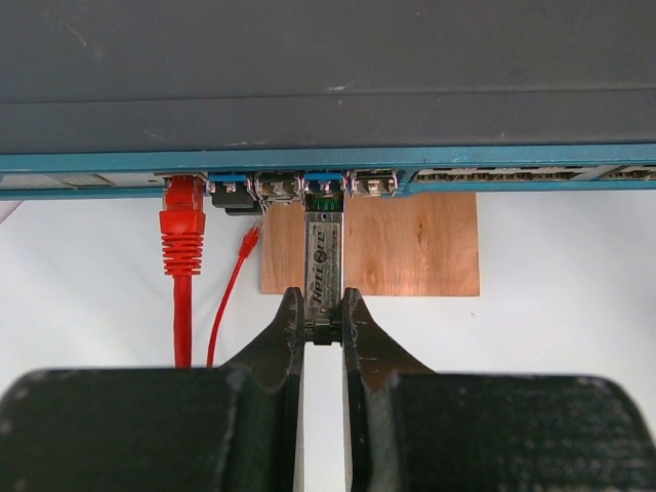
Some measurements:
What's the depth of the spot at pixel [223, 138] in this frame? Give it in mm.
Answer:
115 millimeters
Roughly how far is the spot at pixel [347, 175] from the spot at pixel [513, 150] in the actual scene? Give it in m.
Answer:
0.048 meters
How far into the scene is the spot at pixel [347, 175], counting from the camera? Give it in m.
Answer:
0.123 meters
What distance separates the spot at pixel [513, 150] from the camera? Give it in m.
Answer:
0.114 meters
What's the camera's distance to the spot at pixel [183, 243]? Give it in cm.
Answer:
13.5 centimeters
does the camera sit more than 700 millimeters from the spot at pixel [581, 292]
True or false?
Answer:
false
